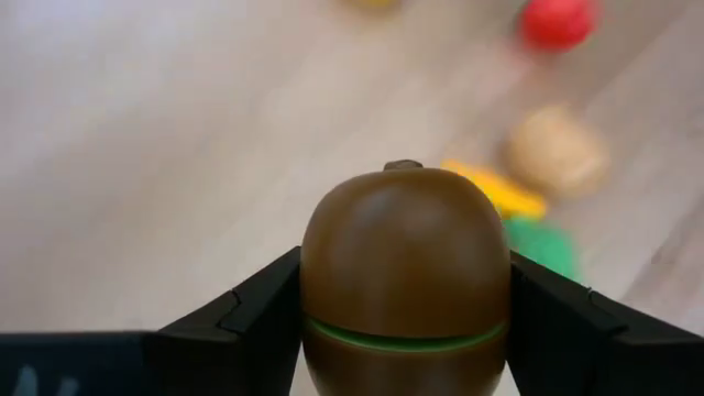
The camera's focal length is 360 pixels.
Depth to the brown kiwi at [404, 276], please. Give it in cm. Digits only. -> 7.2
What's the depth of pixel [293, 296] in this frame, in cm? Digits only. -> 8.4
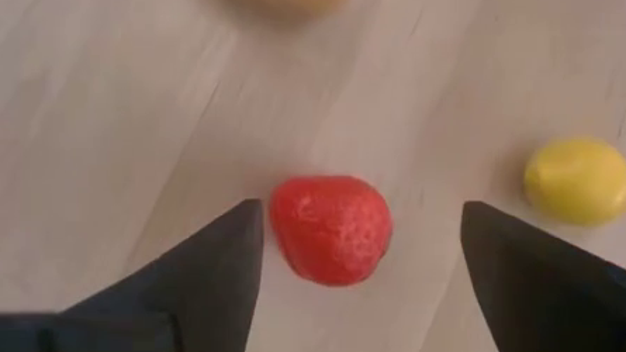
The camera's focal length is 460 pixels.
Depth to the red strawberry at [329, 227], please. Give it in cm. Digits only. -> 16.0
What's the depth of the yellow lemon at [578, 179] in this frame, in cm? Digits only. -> 20.5
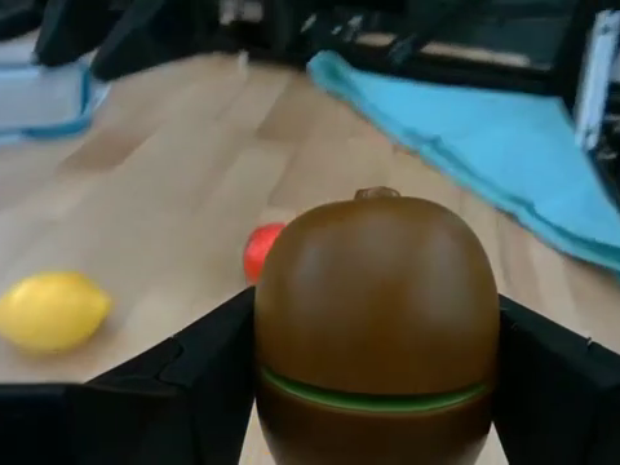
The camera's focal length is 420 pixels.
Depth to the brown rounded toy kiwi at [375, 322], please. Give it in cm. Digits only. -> 7.3
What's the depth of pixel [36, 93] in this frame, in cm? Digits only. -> 45.9
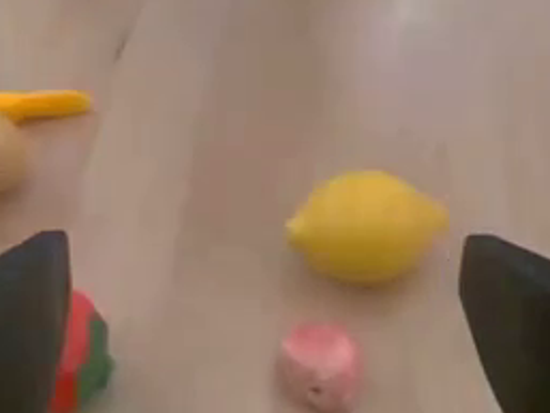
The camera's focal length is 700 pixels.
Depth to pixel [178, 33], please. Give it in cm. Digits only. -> 36.9
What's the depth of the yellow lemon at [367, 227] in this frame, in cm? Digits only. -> 26.2
